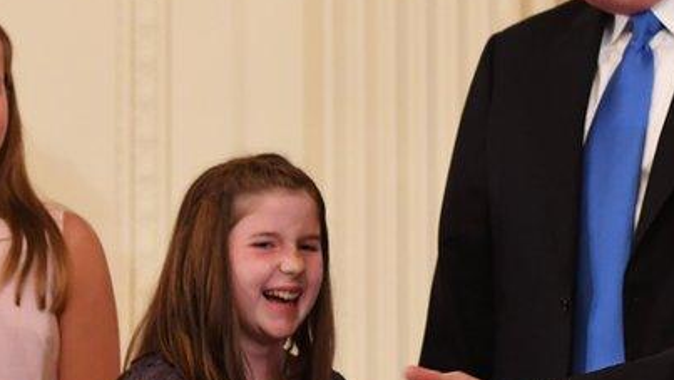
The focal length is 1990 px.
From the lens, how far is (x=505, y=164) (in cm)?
299

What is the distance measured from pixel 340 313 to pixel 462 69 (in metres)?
0.64

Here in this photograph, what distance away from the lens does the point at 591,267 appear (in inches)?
113

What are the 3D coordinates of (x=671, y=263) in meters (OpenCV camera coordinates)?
(0.46, 0.10, 2.77)

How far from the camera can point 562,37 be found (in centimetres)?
307

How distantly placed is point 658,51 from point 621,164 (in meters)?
0.20

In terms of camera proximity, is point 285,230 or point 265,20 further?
point 265,20

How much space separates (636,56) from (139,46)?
192 centimetres

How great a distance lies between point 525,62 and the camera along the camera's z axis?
3.07 meters

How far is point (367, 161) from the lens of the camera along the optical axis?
4.57 meters

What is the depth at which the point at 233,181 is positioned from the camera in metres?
3.00

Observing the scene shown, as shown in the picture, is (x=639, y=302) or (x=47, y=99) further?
(x=47, y=99)

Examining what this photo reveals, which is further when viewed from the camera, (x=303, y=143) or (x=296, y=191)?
(x=303, y=143)

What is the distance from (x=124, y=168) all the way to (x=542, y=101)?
179 centimetres

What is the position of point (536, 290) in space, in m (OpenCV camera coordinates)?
(0.29, 0.14, 2.88)

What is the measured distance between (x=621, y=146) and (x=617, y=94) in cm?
9

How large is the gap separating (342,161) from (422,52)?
0.31 m

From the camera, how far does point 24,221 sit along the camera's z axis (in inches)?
130

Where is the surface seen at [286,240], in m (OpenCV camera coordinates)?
(-0.07, 0.07, 2.93)

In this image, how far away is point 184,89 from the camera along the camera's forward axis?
464 centimetres

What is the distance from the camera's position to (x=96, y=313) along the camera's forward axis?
10.7 feet
